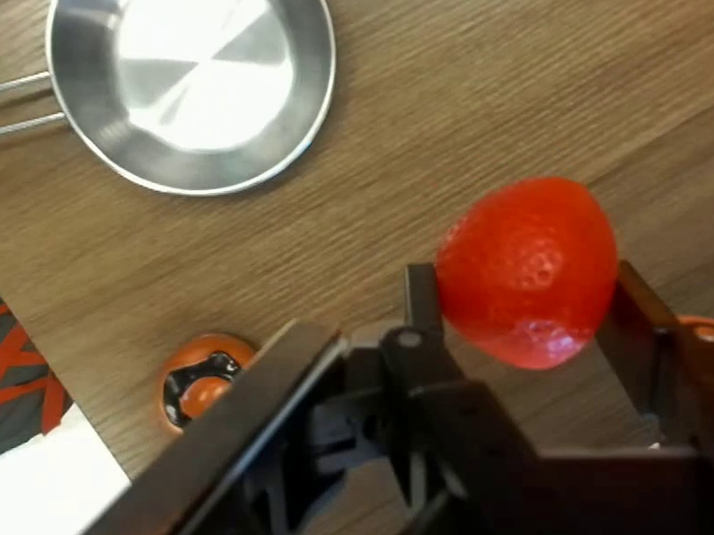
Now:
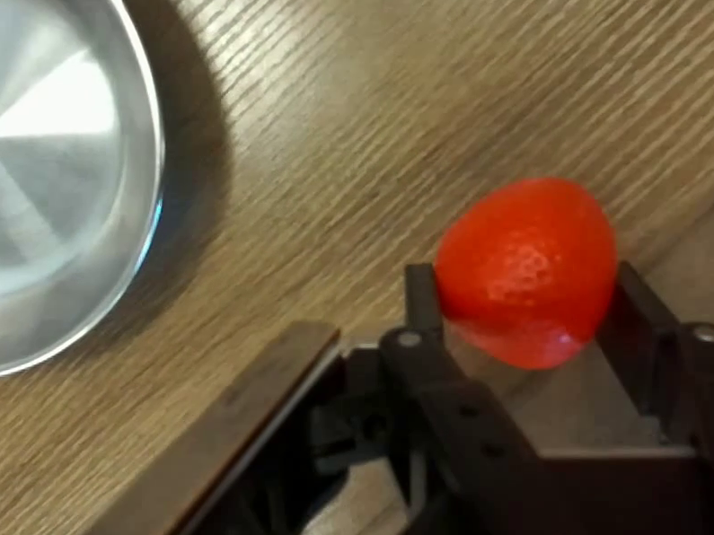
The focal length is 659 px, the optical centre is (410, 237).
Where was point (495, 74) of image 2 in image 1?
[495, 100]
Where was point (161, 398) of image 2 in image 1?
[269, 233]
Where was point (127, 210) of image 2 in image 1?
[287, 122]
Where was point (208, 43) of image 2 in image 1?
[351, 44]
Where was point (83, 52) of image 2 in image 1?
[278, 24]
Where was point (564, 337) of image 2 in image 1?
moved
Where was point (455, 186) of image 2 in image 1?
[462, 151]
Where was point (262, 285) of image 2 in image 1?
[346, 181]
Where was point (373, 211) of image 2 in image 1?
[416, 154]
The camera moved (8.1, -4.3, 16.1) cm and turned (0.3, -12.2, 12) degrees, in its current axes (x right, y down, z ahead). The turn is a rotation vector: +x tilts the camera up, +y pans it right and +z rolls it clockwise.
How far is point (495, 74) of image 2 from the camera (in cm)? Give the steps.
In image 1: (495, 100)
Lens distortion: small
Corrected for the turn = (495, 100) rotated by (-0.3, 12.2, -12) degrees = (610, 67)
Disparity in x = 610 - 495 = 115 px
Pixels from centre = 610 - 410 = 200 px
Depth = (focal length * move right - pixels from centre * move ahead) / disparity = (659 * 8.1 - 200 * 16.1) / 115 = (5337.9 - 3220) / 115 = 2117.9 / 115 = 18.4 cm
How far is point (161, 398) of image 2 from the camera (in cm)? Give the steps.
In image 1: (269, 233)
Lens distortion: small
Corrected for the turn = (269, 233) rotated by (-0.3, 12.2, -12) degrees = (413, 251)
Disparity in x = 413 - 161 = 252 px
Pixels from centre = 413 - 410 = 3 px
Depth = (focal length * move right - pixels from centre * move ahead) / disparity = (659 * 8.1 - 3 * 16.1) / 252 = (5337.9 - 48.3) / 252 = 5289.6 / 252 = 21.0 cm
